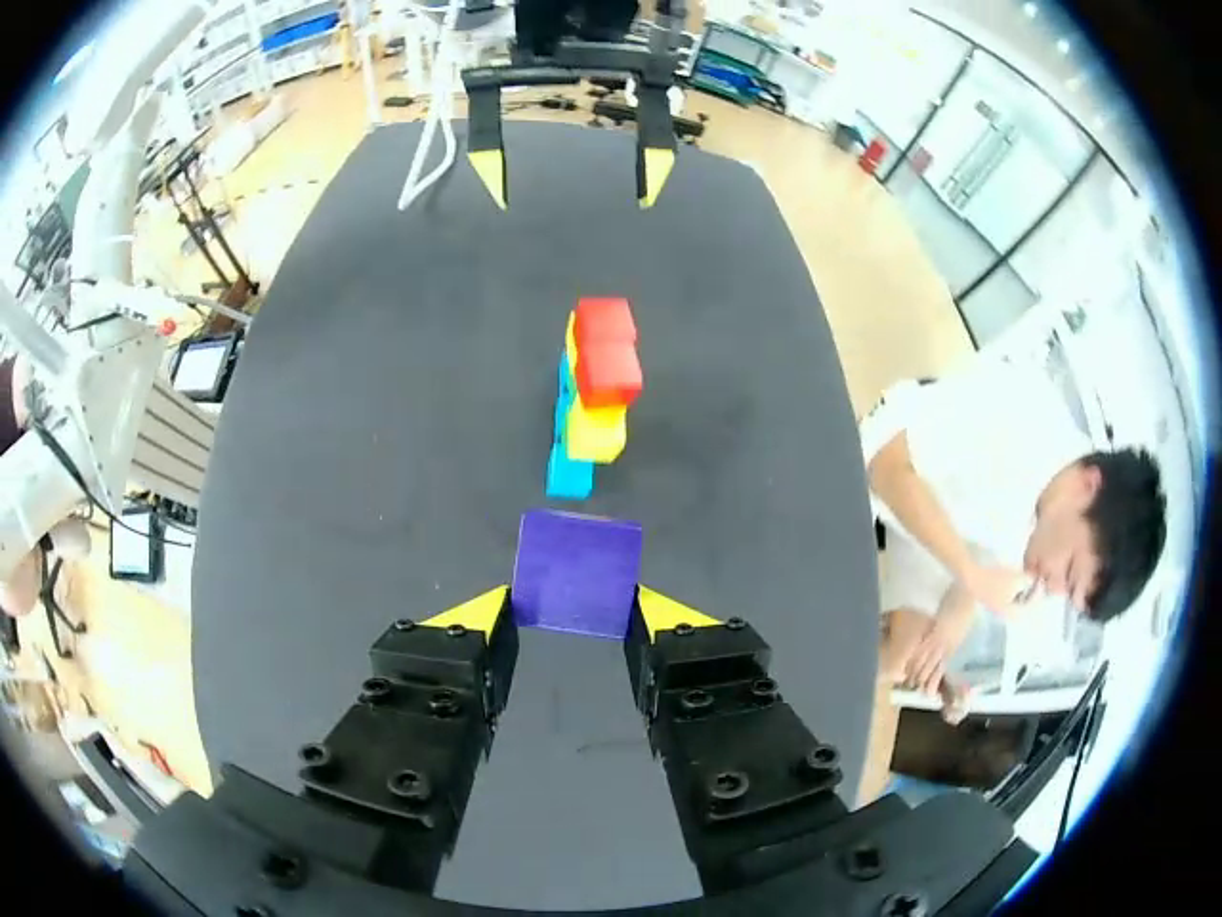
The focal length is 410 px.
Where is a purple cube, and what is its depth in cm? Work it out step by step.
Pixel: (577, 570)
Edge pixels: (516, 565), (637, 584)
Apparent size = √((637 - 516)² + (584 - 565)²) = 122 px
True size ≈ 2.8 cm
Distance from the camera = focal length · true size / apparent size = 410 · 2.8 / 122 = 9.4 cm
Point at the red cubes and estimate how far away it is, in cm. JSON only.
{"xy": [608, 348], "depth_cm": 22.2}
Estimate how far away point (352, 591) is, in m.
0.255
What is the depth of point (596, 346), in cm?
22.2
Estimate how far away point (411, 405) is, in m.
0.313
